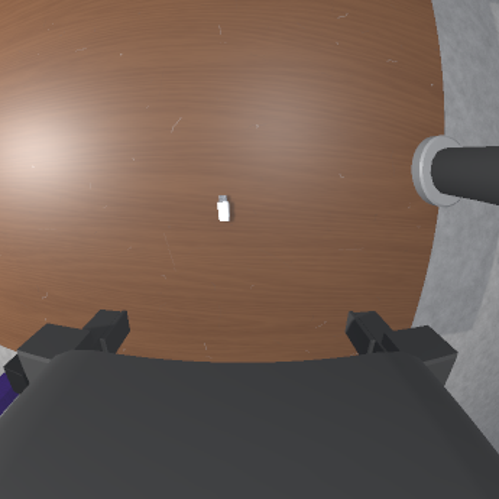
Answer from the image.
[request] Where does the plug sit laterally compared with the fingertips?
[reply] Left by 1.6 cm.
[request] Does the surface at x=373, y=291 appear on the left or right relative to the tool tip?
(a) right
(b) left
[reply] a
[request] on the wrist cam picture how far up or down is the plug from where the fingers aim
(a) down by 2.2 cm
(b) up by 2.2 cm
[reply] b
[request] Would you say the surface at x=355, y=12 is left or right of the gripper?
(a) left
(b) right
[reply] b
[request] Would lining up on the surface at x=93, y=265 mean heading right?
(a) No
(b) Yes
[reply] a
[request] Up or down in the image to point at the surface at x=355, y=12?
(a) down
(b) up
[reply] b
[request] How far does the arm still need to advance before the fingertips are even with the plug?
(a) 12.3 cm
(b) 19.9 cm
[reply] b
